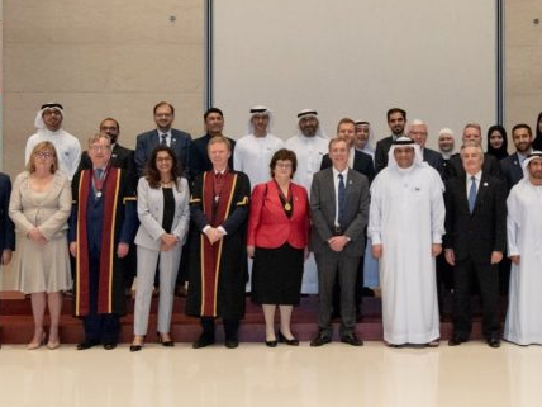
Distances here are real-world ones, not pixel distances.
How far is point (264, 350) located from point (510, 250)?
1.85 meters

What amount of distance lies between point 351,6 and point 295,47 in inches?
26.9

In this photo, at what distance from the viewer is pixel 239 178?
5696 mm

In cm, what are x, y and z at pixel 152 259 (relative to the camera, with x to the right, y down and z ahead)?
(-80, 38, 571)

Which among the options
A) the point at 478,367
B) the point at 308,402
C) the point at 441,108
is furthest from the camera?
the point at 441,108

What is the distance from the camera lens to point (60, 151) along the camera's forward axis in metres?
6.54

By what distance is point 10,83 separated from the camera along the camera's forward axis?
8.71 metres

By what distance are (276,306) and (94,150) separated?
5.42 feet

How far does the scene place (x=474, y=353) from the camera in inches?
213

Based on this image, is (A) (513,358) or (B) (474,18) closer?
(A) (513,358)

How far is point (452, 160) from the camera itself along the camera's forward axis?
6.17 meters

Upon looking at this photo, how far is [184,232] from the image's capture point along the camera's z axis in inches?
224

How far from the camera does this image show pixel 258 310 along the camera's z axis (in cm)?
637

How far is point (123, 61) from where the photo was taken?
8691 mm

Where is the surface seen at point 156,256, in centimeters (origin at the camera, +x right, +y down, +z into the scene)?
(-77, 36, 573)

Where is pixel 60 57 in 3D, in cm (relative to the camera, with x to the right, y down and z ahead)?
(-215, -149, 870)

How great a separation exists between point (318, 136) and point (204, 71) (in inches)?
86.3

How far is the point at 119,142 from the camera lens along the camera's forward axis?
28.7 ft

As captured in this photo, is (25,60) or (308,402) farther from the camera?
(25,60)

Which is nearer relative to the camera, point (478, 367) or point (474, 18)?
point (478, 367)

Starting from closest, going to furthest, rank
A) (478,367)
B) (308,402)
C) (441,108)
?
(308,402) → (478,367) → (441,108)

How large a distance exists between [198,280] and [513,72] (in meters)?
4.54

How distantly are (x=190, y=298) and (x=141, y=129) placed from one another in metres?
3.42
